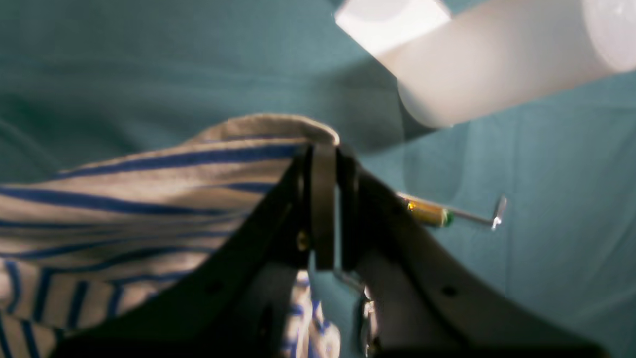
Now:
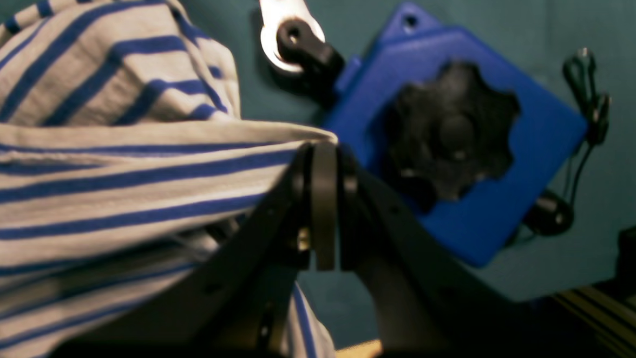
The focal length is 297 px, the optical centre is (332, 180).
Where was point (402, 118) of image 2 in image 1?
out of view
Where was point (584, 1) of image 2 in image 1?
[525, 299]
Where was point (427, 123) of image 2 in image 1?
out of view
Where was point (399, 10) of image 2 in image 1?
hidden
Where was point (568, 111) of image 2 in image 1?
out of view
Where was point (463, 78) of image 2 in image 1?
out of view
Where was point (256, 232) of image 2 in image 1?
on the gripper
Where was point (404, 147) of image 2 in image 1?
out of view
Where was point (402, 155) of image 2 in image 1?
out of view
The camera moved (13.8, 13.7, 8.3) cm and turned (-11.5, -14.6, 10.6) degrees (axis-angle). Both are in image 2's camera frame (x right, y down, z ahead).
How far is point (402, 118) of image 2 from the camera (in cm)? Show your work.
Same point in image 1: out of view, so can't triangulate
Depth by eye ≈ 13.1 cm
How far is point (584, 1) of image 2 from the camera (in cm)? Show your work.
Same point in image 1: (525, 299)
Lens distortion: small
Without the rotation = (525, 299) rotated by (11.5, 14.6, -10.6) degrees = (660, 203)
Shift in y = 203 − 1 = 202 px
Pixels from centre = 203 − 180 = 23 px
Depth = (focal length × move down − pixels from centre × move ahead) / shift = (297 × 13.7 − 23 × 8.3) / 202 = (4068.9 − 190.9) / 202 = 3878 / 202 = 19.2 cm
